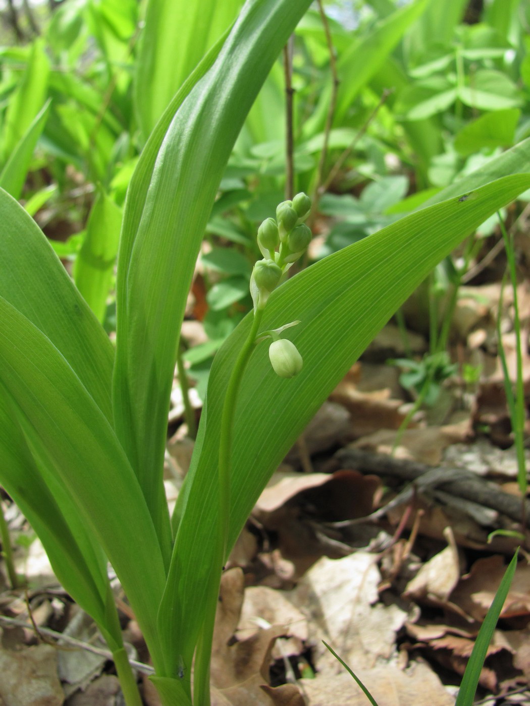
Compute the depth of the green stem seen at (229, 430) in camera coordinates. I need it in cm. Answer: Approx. 22.7 cm.
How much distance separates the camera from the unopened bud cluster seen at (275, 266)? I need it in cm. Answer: Approx. 21.2 cm.
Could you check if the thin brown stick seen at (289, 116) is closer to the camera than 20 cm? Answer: No.
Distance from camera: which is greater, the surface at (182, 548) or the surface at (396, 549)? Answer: The surface at (396, 549).
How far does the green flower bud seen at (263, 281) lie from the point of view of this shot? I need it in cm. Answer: Approx. 21.2 cm.
